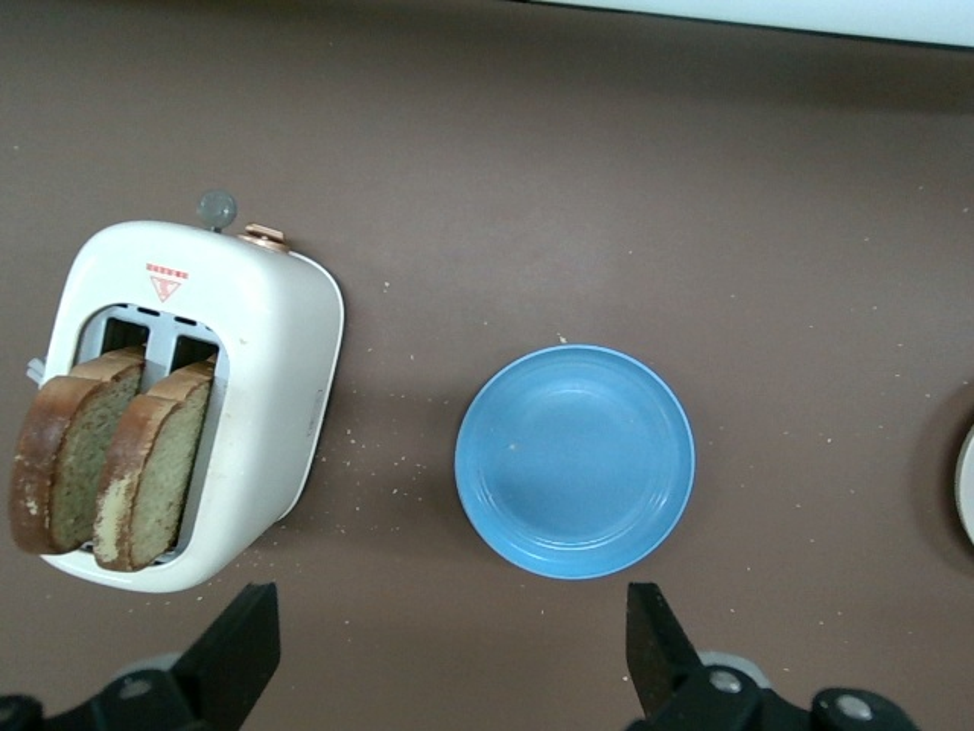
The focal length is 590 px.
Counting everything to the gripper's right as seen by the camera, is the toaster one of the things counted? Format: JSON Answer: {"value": "no"}
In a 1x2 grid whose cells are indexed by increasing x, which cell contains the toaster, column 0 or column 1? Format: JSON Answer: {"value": "column 0"}
